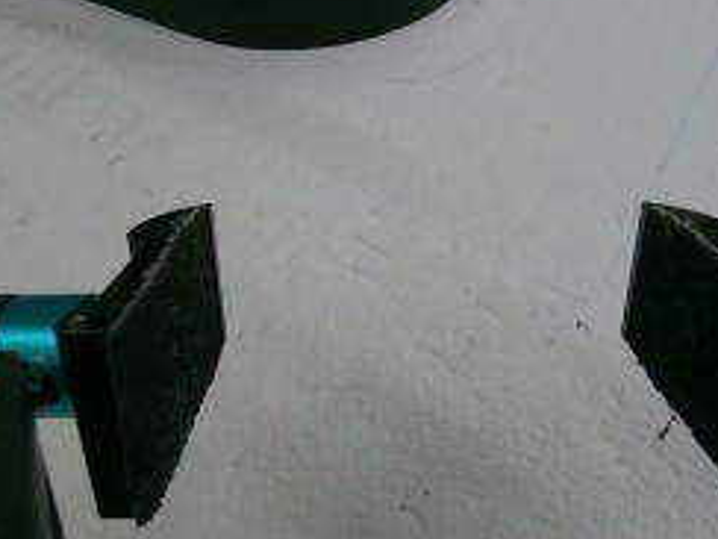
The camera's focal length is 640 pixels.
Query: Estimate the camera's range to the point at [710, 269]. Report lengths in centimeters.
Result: Somewhere near 8.6 centimeters.
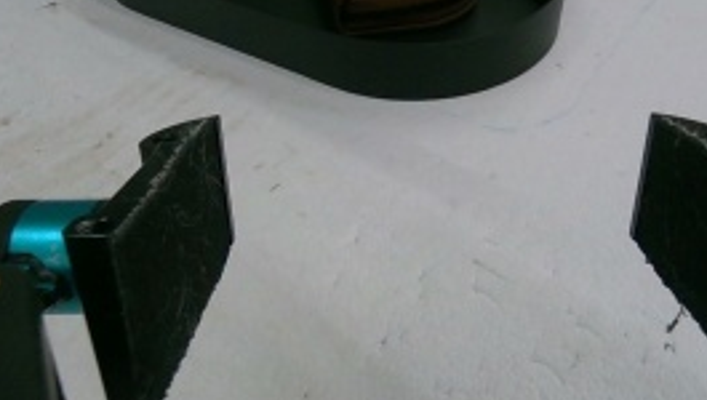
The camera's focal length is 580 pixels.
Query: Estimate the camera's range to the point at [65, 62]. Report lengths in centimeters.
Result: Somewhere near 30.6 centimeters.
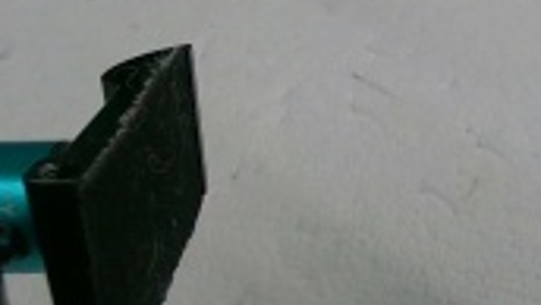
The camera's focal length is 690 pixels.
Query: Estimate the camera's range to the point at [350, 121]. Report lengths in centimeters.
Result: Somewhere near 17.3 centimeters.
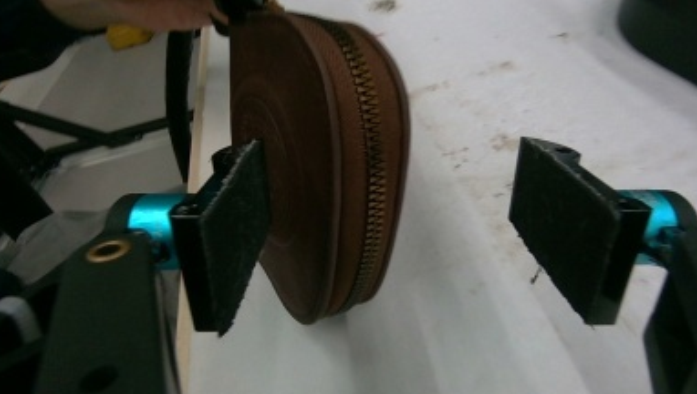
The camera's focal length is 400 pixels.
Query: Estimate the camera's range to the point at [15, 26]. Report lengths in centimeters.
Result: Somewhere near 28.8 centimeters.
